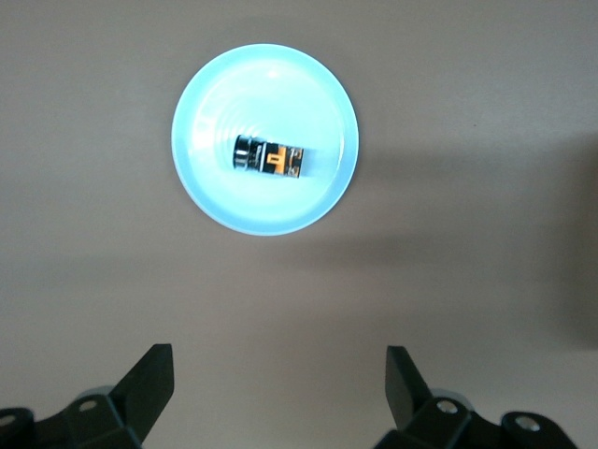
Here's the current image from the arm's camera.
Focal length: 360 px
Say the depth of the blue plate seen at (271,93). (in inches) Around 14 inches.
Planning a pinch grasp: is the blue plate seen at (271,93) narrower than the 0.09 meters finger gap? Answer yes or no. no
